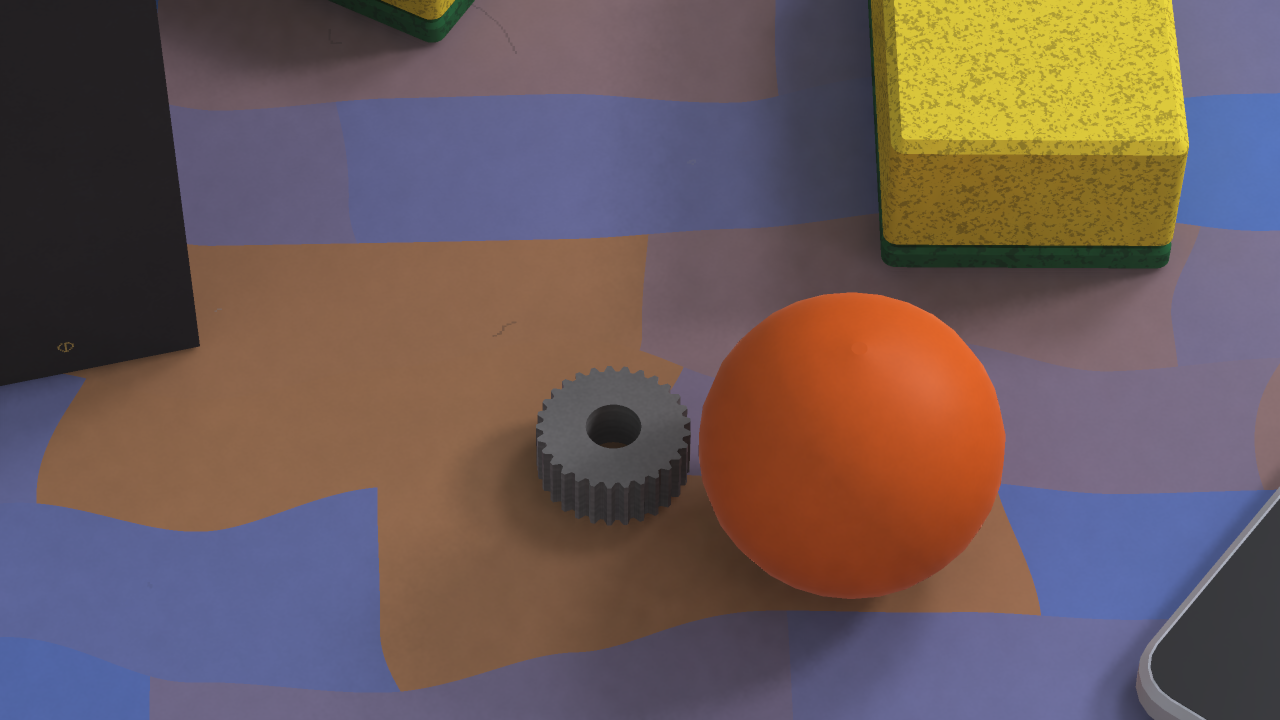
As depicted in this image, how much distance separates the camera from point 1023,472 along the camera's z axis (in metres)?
0.746

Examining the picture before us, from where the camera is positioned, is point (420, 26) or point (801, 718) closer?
point (801, 718)

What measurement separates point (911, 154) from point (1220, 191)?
0.257 feet

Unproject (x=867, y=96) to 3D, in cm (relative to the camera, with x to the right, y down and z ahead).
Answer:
(4.8, -5.5, 80.8)

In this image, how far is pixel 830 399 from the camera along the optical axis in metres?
0.688

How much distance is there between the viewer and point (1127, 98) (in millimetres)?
758

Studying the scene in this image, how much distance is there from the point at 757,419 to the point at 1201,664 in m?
0.095

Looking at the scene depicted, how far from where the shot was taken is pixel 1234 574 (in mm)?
721

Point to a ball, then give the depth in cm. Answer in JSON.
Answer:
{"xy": [851, 445], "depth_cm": 68.6}

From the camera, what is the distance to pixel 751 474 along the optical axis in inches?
27.31

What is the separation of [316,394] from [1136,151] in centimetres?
16.7

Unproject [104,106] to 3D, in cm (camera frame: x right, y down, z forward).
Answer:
(-9.8, -4.6, 70.4)

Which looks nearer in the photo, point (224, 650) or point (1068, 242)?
point (224, 650)

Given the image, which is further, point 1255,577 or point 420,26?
point 420,26

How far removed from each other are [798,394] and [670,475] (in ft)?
0.168

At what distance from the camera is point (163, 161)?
0.720 meters

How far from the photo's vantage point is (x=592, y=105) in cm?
80.6

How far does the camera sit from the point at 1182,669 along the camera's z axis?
707mm
